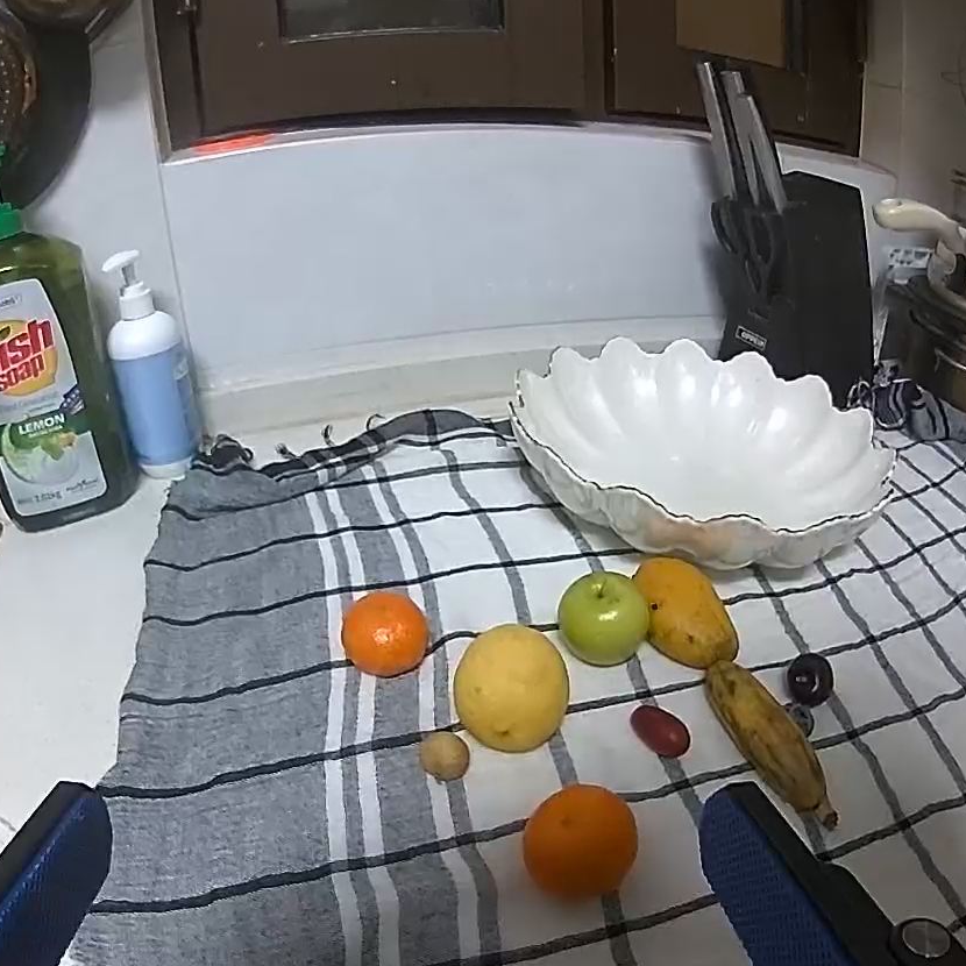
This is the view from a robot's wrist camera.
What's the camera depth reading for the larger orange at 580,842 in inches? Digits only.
10
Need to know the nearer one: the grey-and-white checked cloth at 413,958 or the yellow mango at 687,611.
grey-and-white checked cloth
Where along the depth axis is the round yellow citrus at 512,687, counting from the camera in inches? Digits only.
12
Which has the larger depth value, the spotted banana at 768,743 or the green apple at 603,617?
green apple
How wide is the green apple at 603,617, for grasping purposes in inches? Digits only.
2
